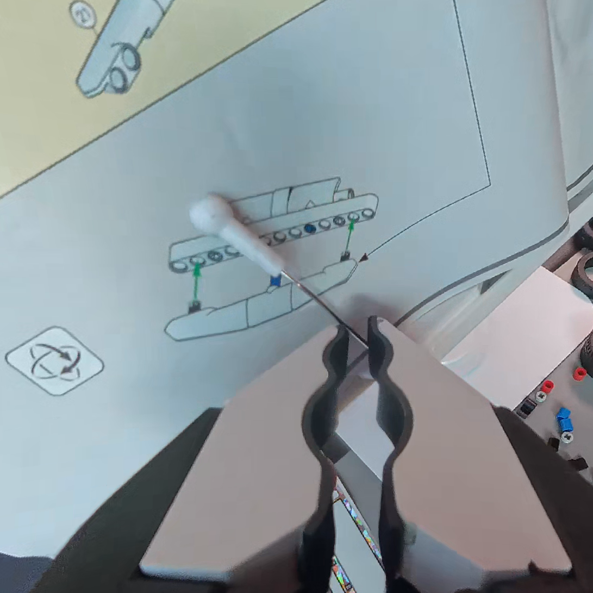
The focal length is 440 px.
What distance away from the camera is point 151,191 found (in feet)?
0.39

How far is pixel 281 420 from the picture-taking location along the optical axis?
0.09 meters

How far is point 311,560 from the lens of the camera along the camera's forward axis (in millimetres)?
66

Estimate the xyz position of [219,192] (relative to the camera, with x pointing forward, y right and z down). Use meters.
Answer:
(0.125, -0.018, -0.025)

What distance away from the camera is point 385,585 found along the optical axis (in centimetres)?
24.6

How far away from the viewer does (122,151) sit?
11.5 centimetres

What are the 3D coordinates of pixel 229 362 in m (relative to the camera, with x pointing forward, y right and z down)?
(0.139, -0.019, 0.022)

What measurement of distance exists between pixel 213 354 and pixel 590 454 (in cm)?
27.8

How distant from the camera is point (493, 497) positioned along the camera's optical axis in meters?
0.07

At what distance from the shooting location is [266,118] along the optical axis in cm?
12.5

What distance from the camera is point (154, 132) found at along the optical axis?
0.383 feet

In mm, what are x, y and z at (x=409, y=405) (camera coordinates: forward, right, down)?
(90, 25, 25)

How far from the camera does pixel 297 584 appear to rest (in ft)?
0.22
